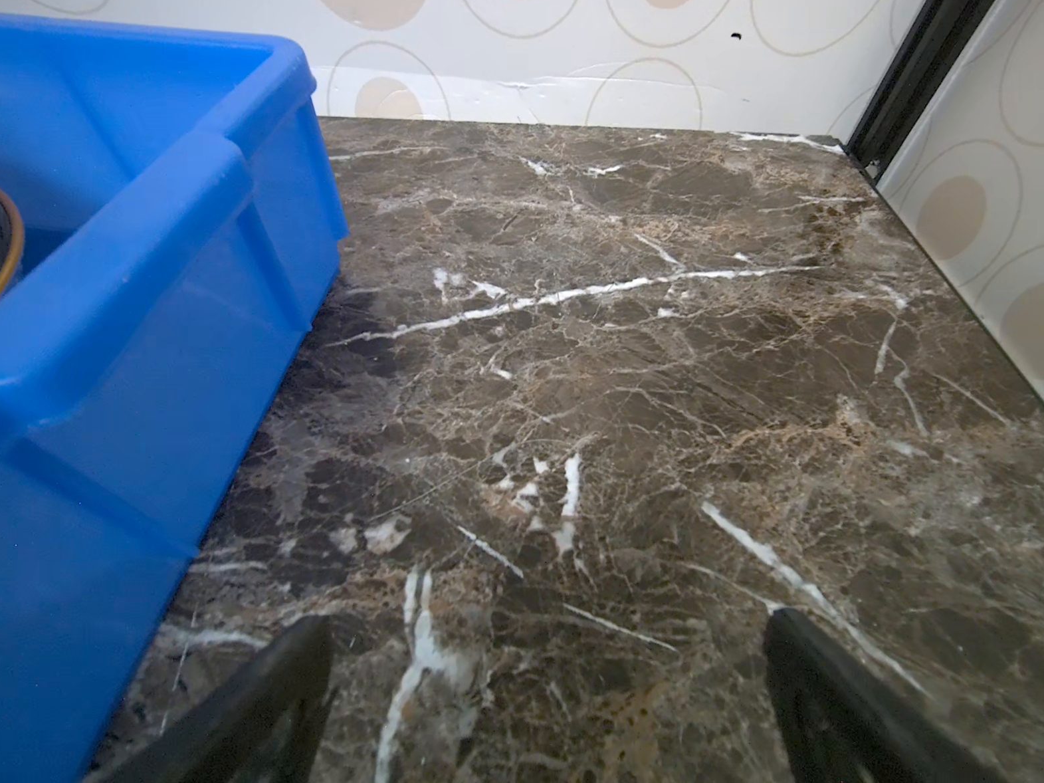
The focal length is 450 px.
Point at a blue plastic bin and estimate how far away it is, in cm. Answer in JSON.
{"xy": [82, 529], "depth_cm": 11.0}
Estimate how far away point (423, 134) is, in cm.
34.0
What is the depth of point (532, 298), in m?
0.243
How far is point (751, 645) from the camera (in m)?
0.151
